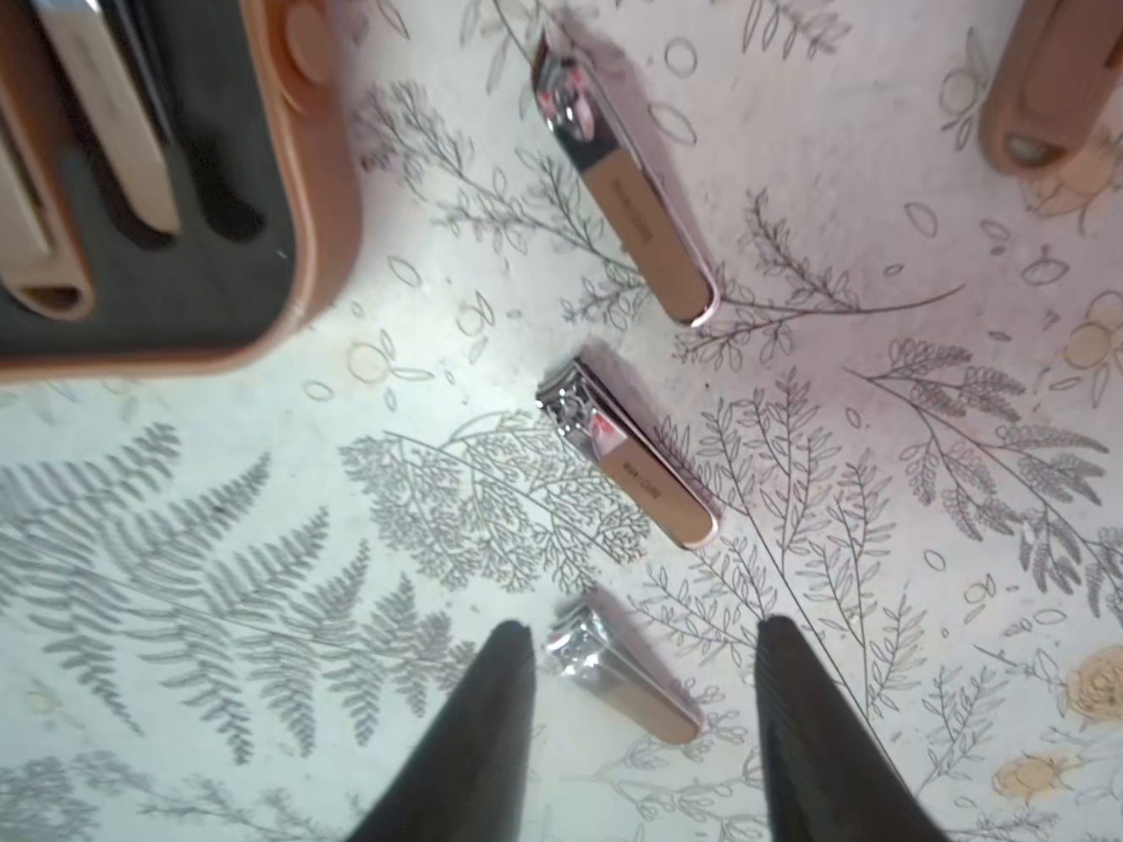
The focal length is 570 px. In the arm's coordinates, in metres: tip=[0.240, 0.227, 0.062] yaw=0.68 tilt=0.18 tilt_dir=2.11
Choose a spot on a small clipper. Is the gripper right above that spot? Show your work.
Small clipper: pixel (596, 426)
Where the gripper would land: (639, 512)
Offset right in the picture ≈ -0.009 m
Offset up in the picture ≈ 0.022 m
Picture right, in the arm's axes = (cos(yaw), sin(yaw)) = (cos(0.68), sin(0.68)) = (0.778, 0.629)
Picture up, in the arm's axes = (-sin(yaw), cos(yaw)) = (-0.629, 0.778)
Move = offset right * picture right + offset up * picture up = -0.009 * (0.778, 0.629) + 0.022 * (-0.629, 0.778) = (-0.021, 0.011) m
Goal = tip + move = (0.240, 0.227) + (-0.021, 0.011) = (0.219, 0.238) m
Distance to move = sqrt((-0.021)^2 + 0.011^2) = 0.024 m
Lined up (within 0.02 m)? 0.024 >= 0.02, so no
